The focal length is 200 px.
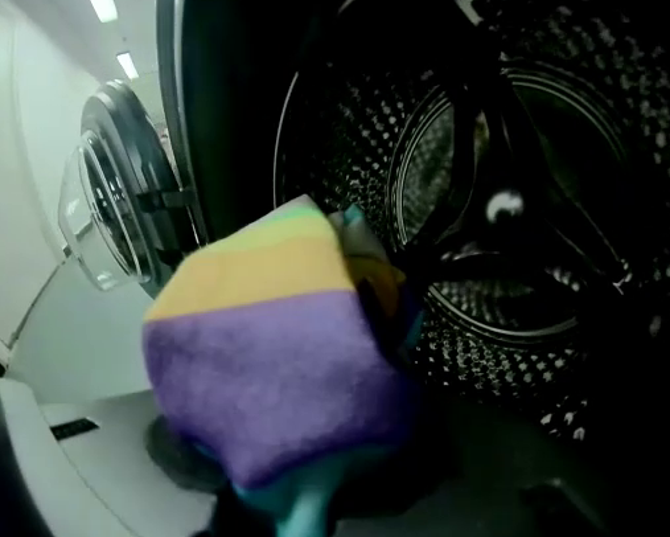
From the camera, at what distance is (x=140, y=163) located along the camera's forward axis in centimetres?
15.2

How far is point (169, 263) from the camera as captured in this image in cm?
22.7

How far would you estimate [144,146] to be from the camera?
14.2cm

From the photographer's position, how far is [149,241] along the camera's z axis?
0.688 ft

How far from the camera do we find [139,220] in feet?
0.626

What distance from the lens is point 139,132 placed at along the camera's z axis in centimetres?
13.2

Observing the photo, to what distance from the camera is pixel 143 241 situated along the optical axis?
21.0 centimetres

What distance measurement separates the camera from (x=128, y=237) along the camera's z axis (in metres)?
0.198

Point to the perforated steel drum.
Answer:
(513, 201)
